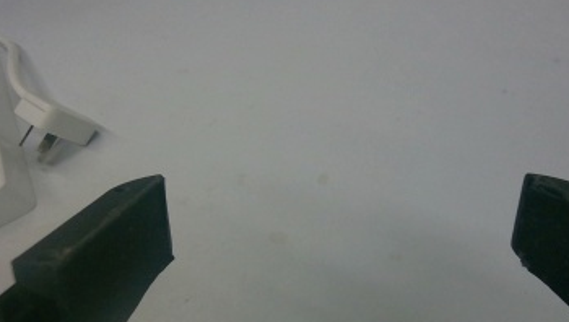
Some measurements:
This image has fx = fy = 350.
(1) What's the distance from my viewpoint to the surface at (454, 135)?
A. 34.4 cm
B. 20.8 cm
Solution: B
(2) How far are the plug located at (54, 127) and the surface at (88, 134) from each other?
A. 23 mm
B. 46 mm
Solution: A
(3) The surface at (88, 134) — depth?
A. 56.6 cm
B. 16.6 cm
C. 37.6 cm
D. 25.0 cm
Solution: D
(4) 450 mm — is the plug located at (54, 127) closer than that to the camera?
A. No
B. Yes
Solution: B
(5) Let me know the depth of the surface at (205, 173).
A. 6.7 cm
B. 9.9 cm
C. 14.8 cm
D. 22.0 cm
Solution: D
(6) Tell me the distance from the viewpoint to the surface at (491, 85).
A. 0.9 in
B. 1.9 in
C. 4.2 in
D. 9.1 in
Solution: D
